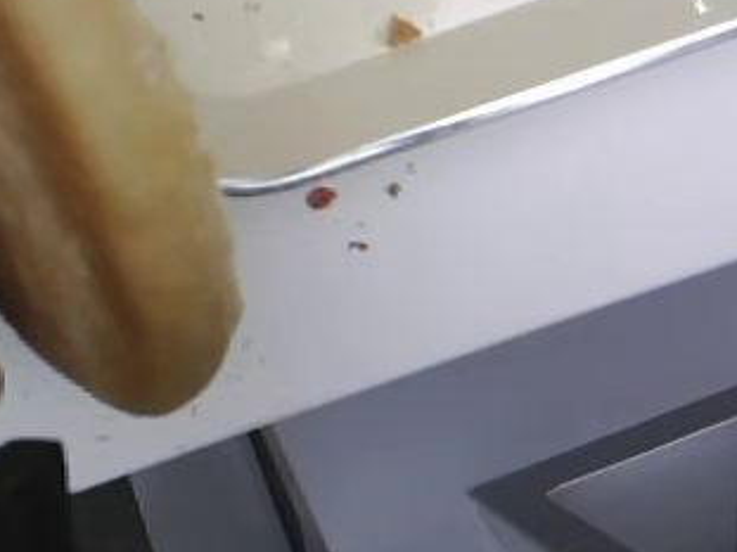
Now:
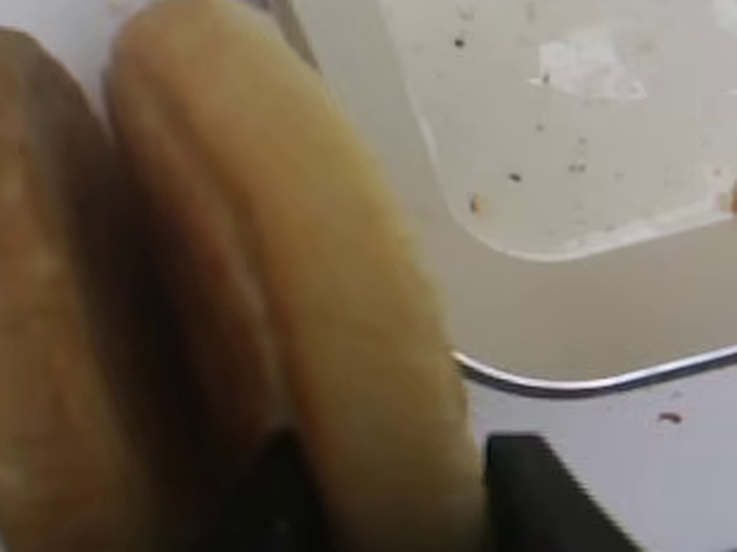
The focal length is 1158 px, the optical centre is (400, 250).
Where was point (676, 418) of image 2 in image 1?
[362, 246]
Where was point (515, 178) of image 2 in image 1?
[198, 18]
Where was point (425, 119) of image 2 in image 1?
out of view
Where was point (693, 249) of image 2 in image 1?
[357, 76]
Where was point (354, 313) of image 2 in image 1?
out of view
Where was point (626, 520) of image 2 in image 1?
[330, 346]
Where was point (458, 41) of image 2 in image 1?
out of view
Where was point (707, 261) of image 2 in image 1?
[369, 83]
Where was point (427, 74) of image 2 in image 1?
out of view
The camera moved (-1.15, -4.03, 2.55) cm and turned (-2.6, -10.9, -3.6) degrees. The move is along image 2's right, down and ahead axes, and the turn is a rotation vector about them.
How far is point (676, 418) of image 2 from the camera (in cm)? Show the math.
In image 1: (362, 246)
Lens distortion: small
Corrected for the turn = (362, 246) rotated by (2.6, 10.9, 3.6) degrees = (586, 198)
Parallax in y = 198 - 418 = -220 px
Pixels from centre = 198 - 250 = -52 px
Depth = (focal length * move down - pixels from centre * move ahead) / parallax = (1158 * (-4.03) - (-52) * 2.55) / (-220) = (-4666.74 - (-132.6)) / (-220) = -4534.14 / (-220) = 20.6 cm
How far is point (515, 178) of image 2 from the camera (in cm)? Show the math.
In image 1: (198, 18)
Lens distortion: small
Corrected for the turn = (198, 18) rotated by (2.6, 10.9, 3.6) degrees = (436, -39)
Parallax in y = -39 - 178 = -217 px
Pixels from centre = -39 - 250 = -289 px
Depth = (focal length * move down - pixels from centre * move ahead) / parallax = (1158 * (-4.03) - (-289) * 2.55) / (-217) = (-4666.74 - (-736.95)) / (-217) = -3929.79 / (-217) = 18.1 cm
